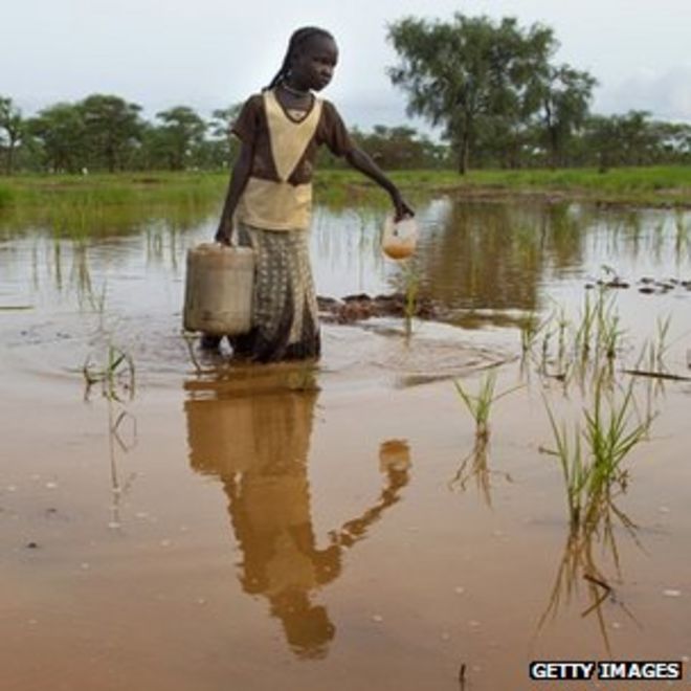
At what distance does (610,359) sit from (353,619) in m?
2.83

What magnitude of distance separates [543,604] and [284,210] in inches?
108

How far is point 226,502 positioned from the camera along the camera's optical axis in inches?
109

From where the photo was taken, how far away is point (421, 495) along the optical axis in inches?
112

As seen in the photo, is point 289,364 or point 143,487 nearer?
point 143,487

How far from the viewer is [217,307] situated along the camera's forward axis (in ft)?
14.5

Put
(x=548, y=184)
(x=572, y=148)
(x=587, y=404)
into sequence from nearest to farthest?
(x=587, y=404)
(x=548, y=184)
(x=572, y=148)

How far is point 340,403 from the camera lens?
3.90 m

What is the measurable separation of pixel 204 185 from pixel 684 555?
69.4 feet

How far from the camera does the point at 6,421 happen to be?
11.6 feet

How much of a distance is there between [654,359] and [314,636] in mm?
2999

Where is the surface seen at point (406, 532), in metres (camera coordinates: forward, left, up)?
(2.56, -0.16, -0.48)

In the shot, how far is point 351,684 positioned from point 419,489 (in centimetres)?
109

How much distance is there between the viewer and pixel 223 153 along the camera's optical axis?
163 feet

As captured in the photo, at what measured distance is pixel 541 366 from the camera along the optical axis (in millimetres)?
4504

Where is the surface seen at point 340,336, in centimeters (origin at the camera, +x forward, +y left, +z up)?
(541, 3, 5)

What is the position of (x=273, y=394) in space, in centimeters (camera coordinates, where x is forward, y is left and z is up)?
(402, 29, -20)

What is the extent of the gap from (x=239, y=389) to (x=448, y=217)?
12.6 meters

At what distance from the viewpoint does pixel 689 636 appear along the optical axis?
79.8 inches

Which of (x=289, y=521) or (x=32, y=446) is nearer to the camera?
(x=289, y=521)

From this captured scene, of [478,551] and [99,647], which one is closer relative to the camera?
[99,647]

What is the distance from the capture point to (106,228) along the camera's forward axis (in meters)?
12.3

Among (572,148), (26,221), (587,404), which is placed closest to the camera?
(587,404)
